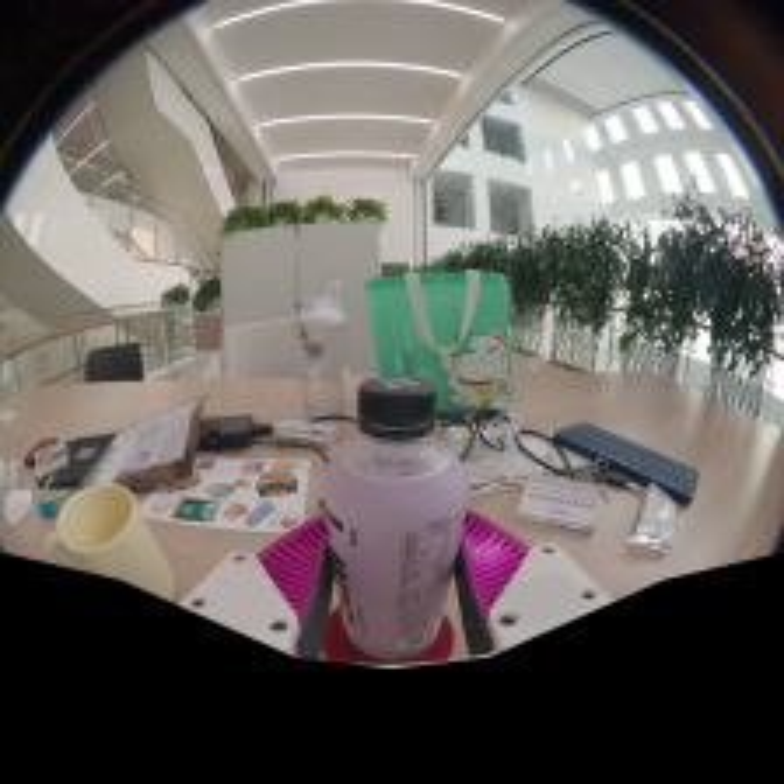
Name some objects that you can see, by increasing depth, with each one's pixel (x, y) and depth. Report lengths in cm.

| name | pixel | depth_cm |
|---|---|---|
| clear plastic bottle | [393, 498] | 8.8 |
| white card | [551, 498] | 28.7 |
| sticker sheet | [257, 495] | 31.3 |
| black power adapter | [215, 432] | 40.8 |
| clear plastic bottle | [320, 320] | 47.4 |
| green tote bag | [449, 330] | 50.5 |
| green plant | [243, 218] | 235.6 |
| green plant | [176, 295] | 243.6 |
| green plant | [288, 211] | 251.4 |
| green plant | [327, 208] | 253.7 |
| green plant | [208, 292] | 256.2 |
| green plant | [358, 208] | 260.3 |

